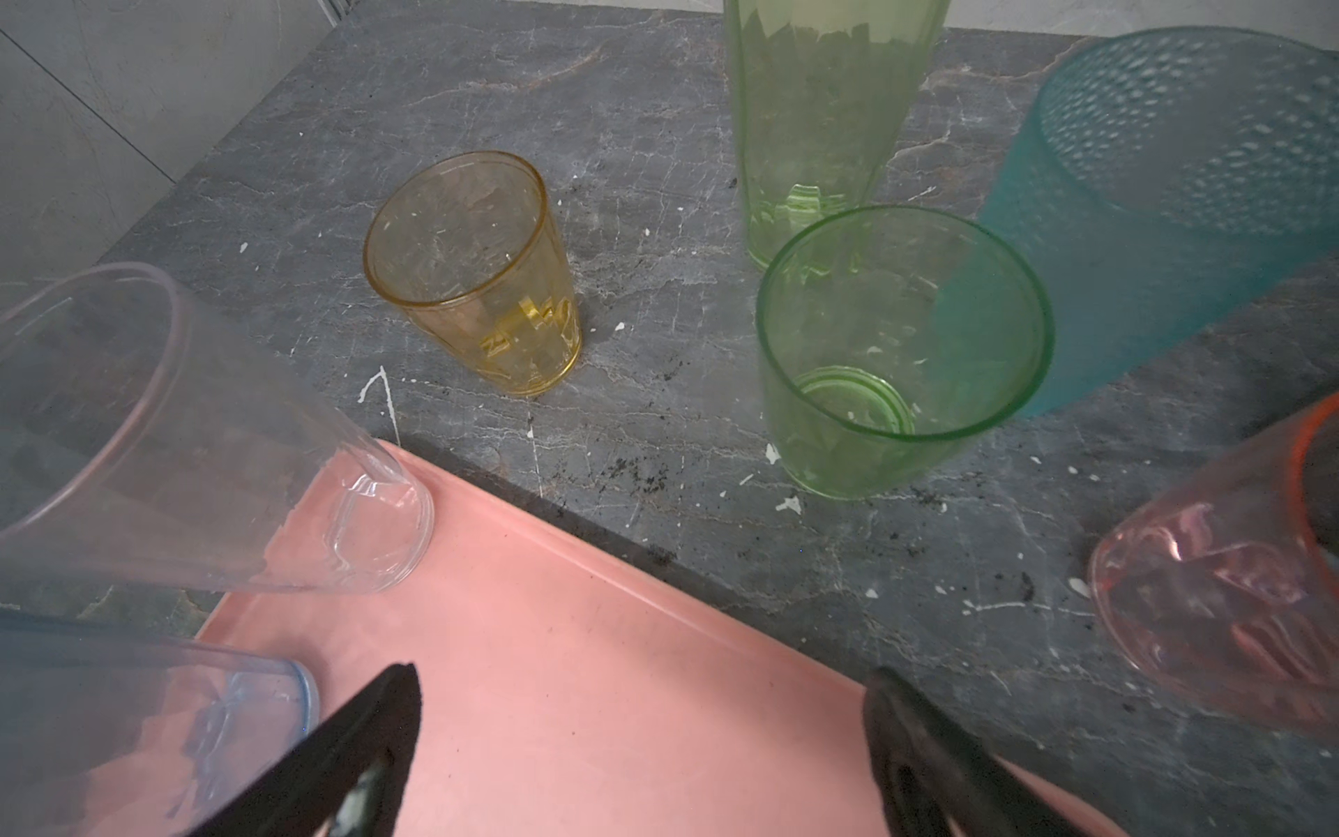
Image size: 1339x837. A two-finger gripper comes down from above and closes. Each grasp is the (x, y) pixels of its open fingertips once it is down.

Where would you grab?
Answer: [[423, 360], [581, 236]]

